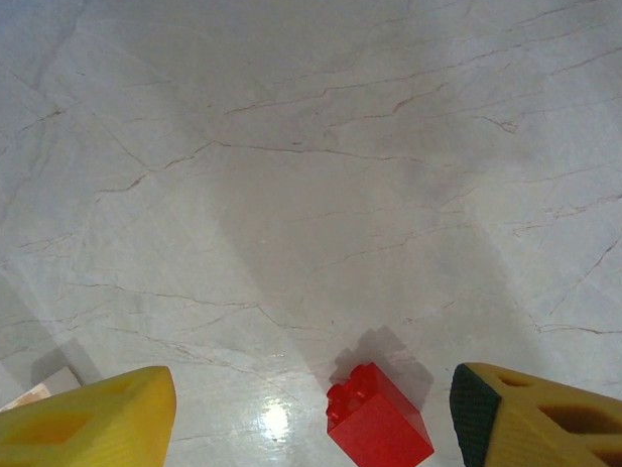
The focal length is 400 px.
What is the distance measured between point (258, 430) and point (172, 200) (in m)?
0.132

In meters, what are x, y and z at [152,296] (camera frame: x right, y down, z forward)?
(-0.084, 0.033, 0.209)

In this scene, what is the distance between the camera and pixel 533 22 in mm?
183

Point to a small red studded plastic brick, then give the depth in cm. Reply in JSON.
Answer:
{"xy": [378, 430], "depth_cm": 17.6}

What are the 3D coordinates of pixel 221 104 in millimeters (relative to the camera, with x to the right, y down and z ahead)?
(-45, -64, 196)

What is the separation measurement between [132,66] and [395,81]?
0.131 meters

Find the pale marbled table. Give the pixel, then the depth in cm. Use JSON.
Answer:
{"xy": [291, 145], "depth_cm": 19.6}

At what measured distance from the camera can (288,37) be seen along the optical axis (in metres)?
0.191

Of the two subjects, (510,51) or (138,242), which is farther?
(138,242)

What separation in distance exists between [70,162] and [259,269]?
11.4 centimetres

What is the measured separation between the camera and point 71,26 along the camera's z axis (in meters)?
0.197

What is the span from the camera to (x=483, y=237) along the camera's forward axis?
0.195 meters

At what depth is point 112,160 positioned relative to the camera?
203 millimetres

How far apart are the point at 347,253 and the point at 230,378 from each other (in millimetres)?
93

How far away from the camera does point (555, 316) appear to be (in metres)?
0.197

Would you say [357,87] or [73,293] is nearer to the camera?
[357,87]

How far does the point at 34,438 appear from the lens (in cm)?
6.7

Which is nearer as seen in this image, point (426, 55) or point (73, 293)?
point (426, 55)

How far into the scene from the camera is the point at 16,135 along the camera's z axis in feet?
0.670
